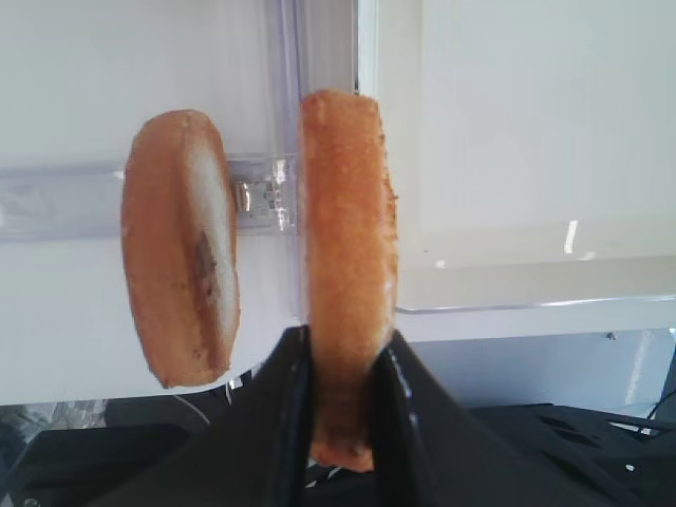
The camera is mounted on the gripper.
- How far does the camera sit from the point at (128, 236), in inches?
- 5.5 in
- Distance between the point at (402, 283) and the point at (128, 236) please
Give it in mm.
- 142 mm
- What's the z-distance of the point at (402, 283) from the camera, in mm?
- 249 mm
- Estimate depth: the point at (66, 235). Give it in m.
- 0.236 m
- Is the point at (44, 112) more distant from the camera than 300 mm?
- no
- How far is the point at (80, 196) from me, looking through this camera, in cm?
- 22.9 cm
